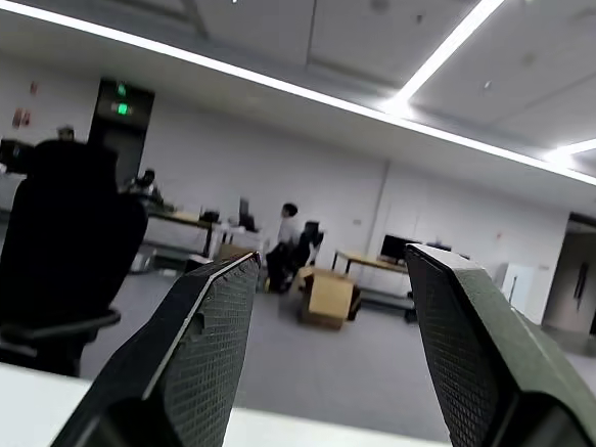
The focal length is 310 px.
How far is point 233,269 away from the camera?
81mm

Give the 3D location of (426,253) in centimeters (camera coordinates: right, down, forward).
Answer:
(3.4, 0.8, 8.1)

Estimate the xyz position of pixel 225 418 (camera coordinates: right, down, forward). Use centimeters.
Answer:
(-1.8, 4.7, 7.2)

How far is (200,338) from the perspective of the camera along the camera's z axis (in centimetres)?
6.4

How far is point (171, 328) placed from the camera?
0.060 meters

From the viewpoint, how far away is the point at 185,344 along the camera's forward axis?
0.195 ft

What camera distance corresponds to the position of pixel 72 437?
0.153ft

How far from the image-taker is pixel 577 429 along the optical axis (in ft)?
0.146

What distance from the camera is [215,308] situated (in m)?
0.070

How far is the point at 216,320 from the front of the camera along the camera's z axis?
70mm

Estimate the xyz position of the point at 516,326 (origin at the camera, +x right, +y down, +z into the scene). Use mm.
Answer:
(42, 20, 57)

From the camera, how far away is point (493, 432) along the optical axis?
0.053 m
